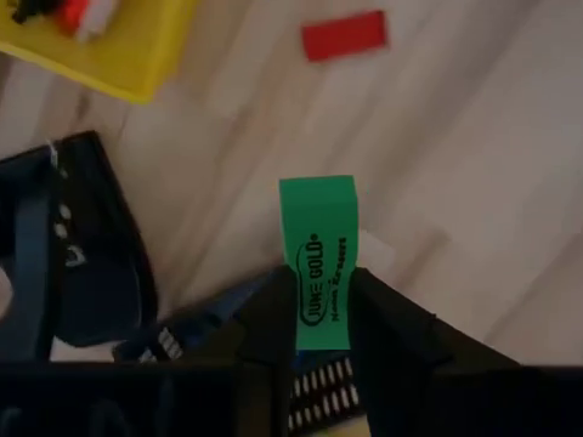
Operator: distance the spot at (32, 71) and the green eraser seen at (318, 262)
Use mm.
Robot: approx. 245 mm
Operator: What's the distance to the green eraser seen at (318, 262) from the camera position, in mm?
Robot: approx. 100 mm
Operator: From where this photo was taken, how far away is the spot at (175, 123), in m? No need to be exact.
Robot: approx. 0.25 m
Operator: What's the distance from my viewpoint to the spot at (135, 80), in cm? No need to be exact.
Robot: approx. 20 cm
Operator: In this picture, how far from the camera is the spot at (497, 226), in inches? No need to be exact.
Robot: approx. 10 in
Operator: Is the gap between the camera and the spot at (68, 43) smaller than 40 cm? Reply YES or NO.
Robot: YES
